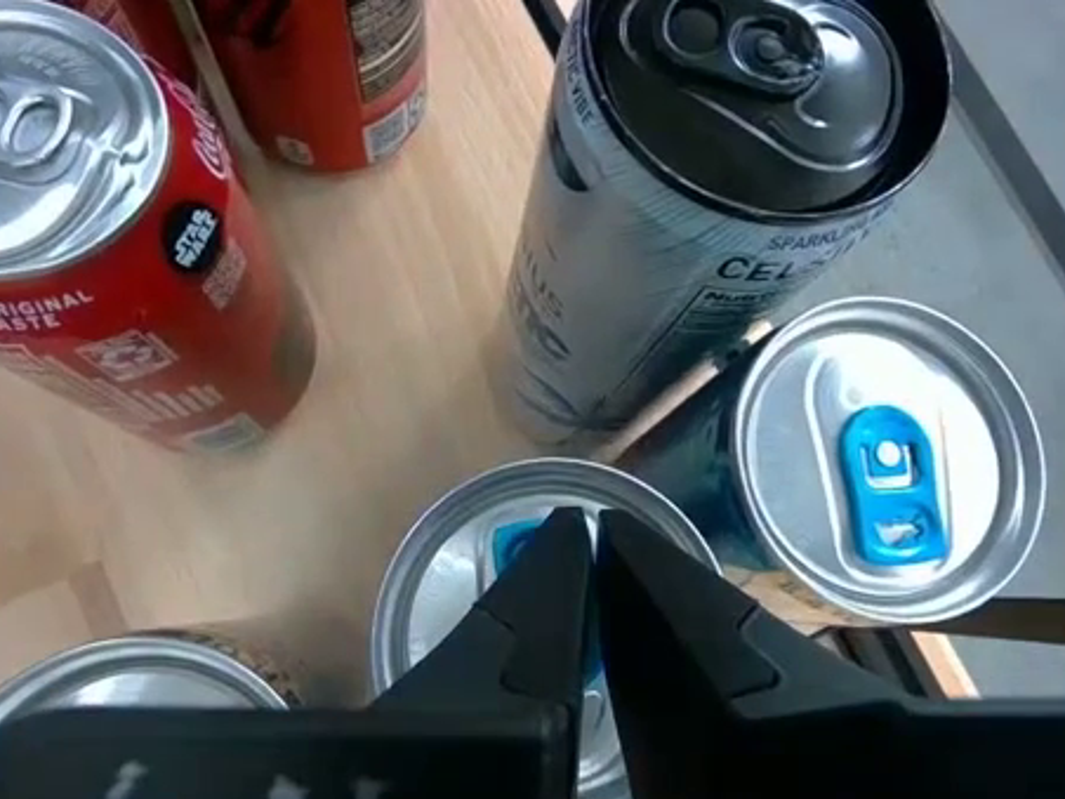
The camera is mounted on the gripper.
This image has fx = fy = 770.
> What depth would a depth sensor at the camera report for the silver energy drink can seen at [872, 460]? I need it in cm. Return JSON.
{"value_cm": 11.6}
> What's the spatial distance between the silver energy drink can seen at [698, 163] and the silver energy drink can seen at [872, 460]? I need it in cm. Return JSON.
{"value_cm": 5.2}
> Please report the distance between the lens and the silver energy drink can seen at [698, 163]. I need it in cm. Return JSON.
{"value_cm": 10.1}
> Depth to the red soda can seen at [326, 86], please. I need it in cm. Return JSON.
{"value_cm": 21.6}
